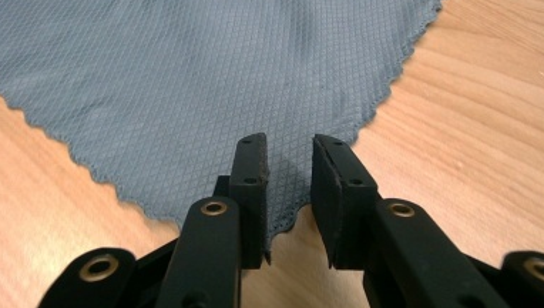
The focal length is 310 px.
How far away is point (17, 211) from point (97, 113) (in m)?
0.04

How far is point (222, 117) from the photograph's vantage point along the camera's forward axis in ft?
0.39

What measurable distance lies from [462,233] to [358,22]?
0.344 ft

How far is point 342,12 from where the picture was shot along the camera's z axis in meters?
0.15

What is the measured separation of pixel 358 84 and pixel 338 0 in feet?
0.18

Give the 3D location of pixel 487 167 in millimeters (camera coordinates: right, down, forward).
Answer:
(82, 5, 119)

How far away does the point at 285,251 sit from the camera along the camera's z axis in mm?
103

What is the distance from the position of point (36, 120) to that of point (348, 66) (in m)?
0.13

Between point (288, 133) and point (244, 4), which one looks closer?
point (288, 133)

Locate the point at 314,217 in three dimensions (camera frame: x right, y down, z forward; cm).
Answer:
(1.4, 2.1, 10.3)

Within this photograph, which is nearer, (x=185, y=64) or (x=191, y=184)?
(x=191, y=184)

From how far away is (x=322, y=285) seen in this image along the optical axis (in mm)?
98

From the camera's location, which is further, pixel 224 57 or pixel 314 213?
pixel 224 57

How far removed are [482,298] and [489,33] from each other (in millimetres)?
151

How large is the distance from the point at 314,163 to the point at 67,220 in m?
0.09

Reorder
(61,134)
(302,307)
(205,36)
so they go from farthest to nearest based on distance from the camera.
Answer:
1. (205,36)
2. (61,134)
3. (302,307)

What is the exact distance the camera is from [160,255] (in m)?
0.07

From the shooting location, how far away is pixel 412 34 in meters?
0.15

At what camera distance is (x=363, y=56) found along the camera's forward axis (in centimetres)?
14.2

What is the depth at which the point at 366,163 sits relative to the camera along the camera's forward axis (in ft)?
0.39

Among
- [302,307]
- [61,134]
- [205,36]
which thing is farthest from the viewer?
[205,36]

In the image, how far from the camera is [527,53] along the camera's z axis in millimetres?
146

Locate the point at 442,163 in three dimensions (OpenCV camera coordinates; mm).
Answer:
(65, 4, 119)
